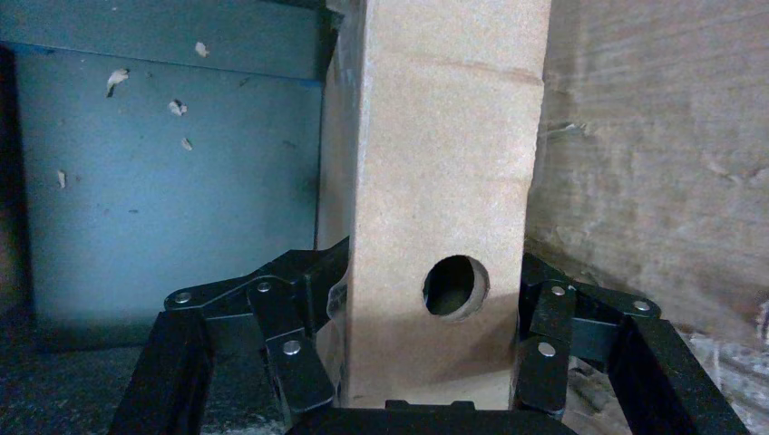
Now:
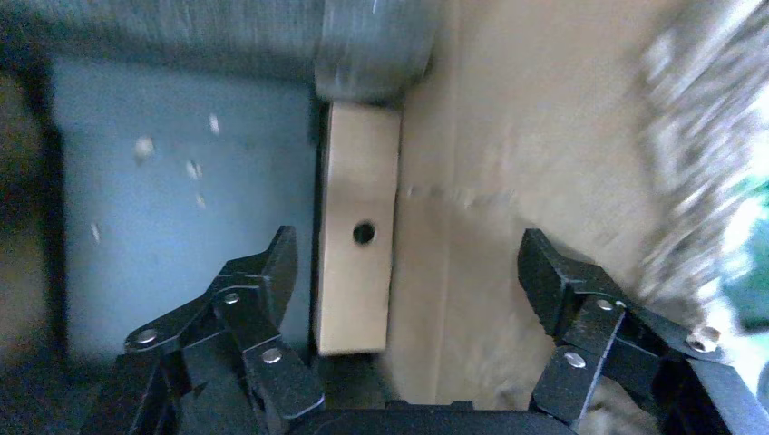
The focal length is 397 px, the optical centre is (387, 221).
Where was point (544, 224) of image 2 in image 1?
moved
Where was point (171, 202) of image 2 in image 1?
[152, 145]
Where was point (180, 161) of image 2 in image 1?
[160, 96]
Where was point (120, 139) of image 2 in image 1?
[86, 65]
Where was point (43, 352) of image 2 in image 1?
[6, 317]
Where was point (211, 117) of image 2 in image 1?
[197, 41]
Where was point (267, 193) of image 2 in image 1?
[266, 138]
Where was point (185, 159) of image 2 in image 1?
[167, 93]
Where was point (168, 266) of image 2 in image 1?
[150, 222]
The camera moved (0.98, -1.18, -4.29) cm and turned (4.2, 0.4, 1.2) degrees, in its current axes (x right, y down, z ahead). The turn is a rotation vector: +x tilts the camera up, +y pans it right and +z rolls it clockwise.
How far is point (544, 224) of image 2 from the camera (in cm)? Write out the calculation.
In image 1: it moved, so can't triangulate
Depth by eye ≈ 15.1 cm
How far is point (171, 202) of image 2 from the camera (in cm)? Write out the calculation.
In image 1: (152, 145)
Lens distortion: small
With the camera's turn undone = (152, 145) rotated by (-4.2, -0.4, -1.2) degrees = (150, 179)
Parallax in y = 179 - 202 = -23 px
Pixels from centre = 179 - 221 = -42 px
Depth = (focal length × move down - pixels from centre × move ahead) / parallax = (397 × (-1.18) - (-42) × (-4.29)) / (-23) = (-468.46 - 180.18) / (-23) = -648.64 / (-23) = 28.2 cm
